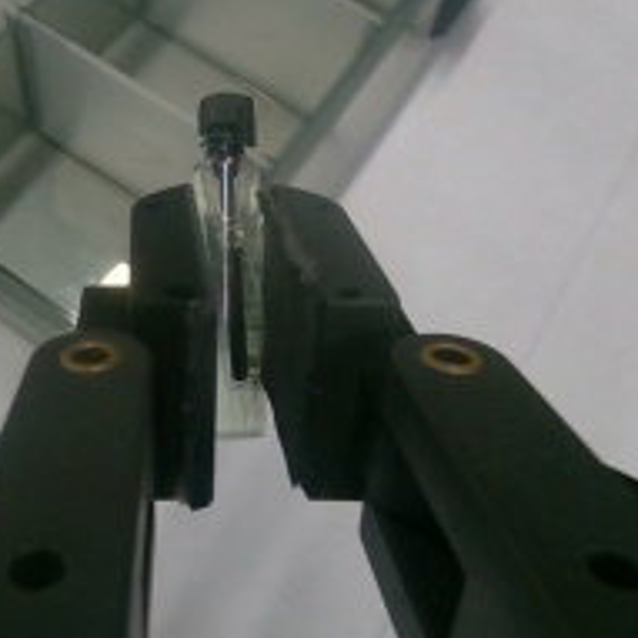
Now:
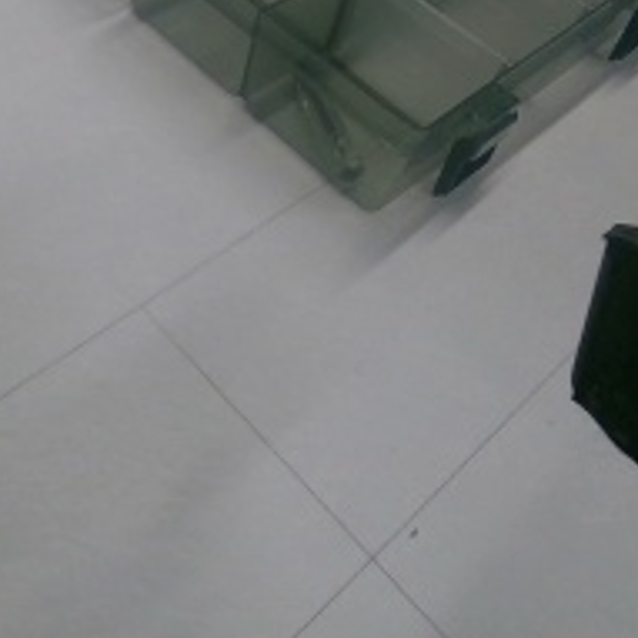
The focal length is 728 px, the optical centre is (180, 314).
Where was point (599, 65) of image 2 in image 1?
[420, 44]
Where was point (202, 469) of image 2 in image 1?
out of view
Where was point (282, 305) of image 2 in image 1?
hidden
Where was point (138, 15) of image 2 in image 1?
out of view
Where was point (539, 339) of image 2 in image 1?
hidden
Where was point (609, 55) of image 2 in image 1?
[430, 28]
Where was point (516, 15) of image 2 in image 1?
[282, 26]
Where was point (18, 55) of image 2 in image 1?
out of view
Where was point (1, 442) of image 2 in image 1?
out of view
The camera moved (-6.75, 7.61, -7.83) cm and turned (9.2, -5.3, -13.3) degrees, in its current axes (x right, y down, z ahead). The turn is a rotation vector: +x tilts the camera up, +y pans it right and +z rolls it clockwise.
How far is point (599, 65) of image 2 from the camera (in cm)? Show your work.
In image 1: (420, 44)
Lens distortion: small
Corrected for the turn = (420, 44) rotated by (-9.2, 5.3, 13.3) degrees = (529, 231)
Parallax in y = 231 - 65 = 166 px
Pixels from centre = 231 - 314 = -83 px
Depth = (focal length * move down - pixels from centre * move ahead) / parallax = (728 * 7.61 - (-83) * (-7.83)) / 166 = (5540.08 - 649.89) / 166 = 4890.19 / 166 = 29.5 cm
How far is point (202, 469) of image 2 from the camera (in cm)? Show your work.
In image 1: out of view, so can't triangulate
Estimated depth: about 19.1 cm
